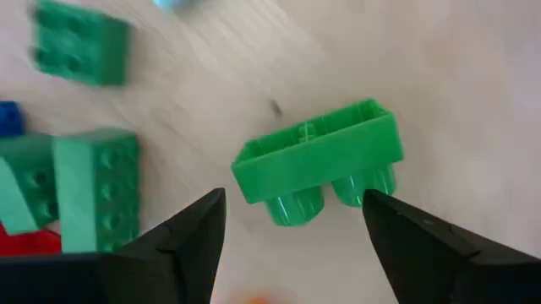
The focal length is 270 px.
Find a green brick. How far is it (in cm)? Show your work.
Location: (320, 172)
Edges: (243, 195), (400, 139)
Size in pixels = √((400 - 243)² + (195 - 139)²) = 167 px
Real size ≈ 6.3 cm
Depth = focal length × real size / size in pixels = 270 × 6.3 / 167 = 10.2 cm
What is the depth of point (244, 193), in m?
0.111
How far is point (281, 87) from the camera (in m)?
0.135
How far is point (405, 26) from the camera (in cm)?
12.1
